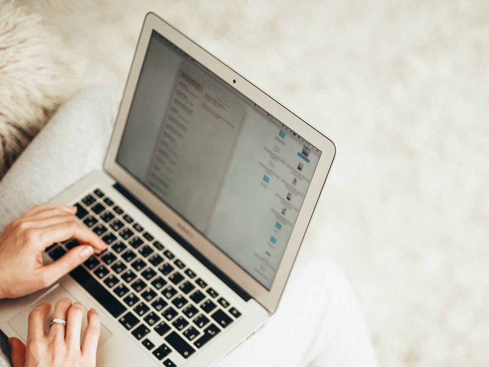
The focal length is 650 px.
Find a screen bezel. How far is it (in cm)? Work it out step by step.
Pixel: (178, 220)
Endpoints: (146, 15), (286, 282)
Size in pixels = √((286 - 146)² + (282 - 15)²) = 301 px
True size ≈ 35.5 cm
Depth = focal length × true size / size in pixels = 650 × 35.5 / 301 = 76.7 cm
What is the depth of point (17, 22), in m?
0.886
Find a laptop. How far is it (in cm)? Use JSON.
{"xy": [183, 223], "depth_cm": 82.2}
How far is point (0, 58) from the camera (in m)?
0.857
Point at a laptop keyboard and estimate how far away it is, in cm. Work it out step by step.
Pixel: (146, 285)
Endpoints: (75, 206), (205, 344)
Size in pixels = √((205 - 75)² + (344 - 206)²) = 190 px
True size ≈ 23.1 cm
Depth = focal length × true size / size in pixels = 650 × 23.1 / 190 = 79.0 cm
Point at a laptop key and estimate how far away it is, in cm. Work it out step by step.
Pixel: (97, 291)
Endpoints: (74, 268), (122, 313)
Size in pixels = √((122 - 74)² + (313 - 268)²) = 66 px
True size ≈ 7.9 cm
Depth = focal length × true size / size in pixels = 650 × 7.9 / 66 = 77.8 cm
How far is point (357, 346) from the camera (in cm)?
88.6
